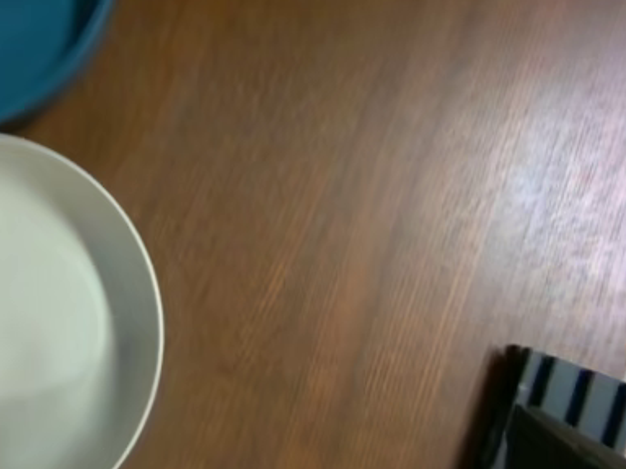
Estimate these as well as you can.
Prompt: What distance is point (608, 26) from the camera at in cm? Number only.
Response: 33.3

Prompt: Can you tell how far point (542, 196) is from the camera in cm? Number only.
Response: 31.8

Prompt: Which is at a greater distance from the camera, point (64, 460) or point (621, 199)?
Response: point (621, 199)

Prompt: How far is point (377, 468) from me, looking through this camera in cm? Number only.
Response: 29.3

Prompt: camera to point (393, 217) distance pls
(Unit: cm) Number only.
Response: 30.8

